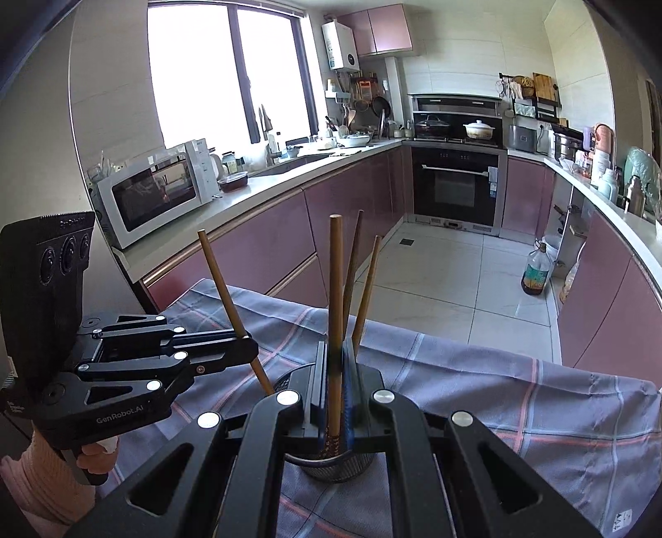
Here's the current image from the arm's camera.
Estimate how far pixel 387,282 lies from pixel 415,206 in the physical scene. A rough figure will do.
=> About 3 feet, straight-line.
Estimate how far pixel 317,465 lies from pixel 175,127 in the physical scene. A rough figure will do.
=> About 5 feet, straight-line.
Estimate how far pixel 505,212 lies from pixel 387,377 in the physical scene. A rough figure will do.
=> About 7 feet, straight-line.
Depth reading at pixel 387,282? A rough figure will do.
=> Depth: 5 feet.
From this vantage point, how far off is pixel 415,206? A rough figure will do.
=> Roughly 7 feet from the viewpoint.
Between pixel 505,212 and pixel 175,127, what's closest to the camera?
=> The nearer one is pixel 175,127.
